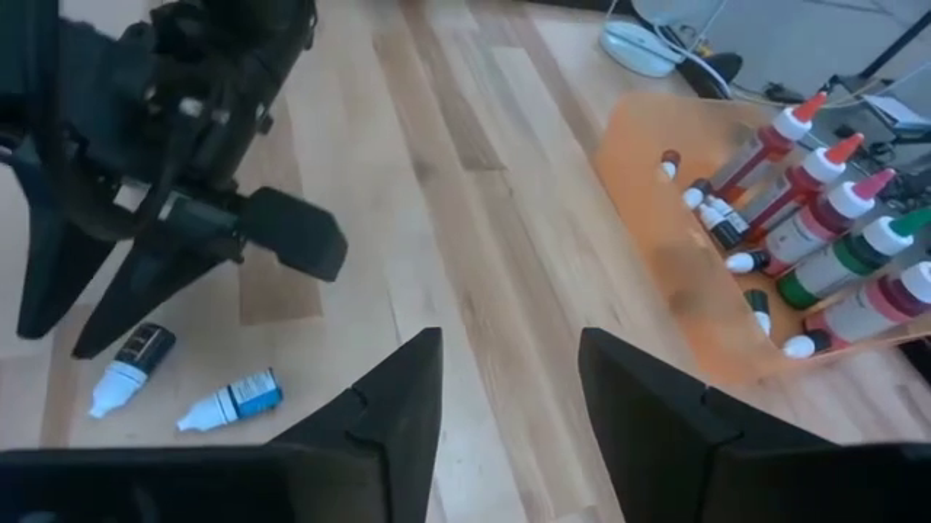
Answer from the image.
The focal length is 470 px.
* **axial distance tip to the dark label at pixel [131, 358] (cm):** 10.5
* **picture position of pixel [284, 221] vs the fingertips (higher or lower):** higher
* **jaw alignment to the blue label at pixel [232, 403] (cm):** 12.8 to the left, 9.1 down
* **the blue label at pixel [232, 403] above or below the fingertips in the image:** below
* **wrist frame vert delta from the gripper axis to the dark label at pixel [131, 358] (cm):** 6.9 down
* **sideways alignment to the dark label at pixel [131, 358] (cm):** 17.7 to the left
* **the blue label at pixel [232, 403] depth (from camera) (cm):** 23.4
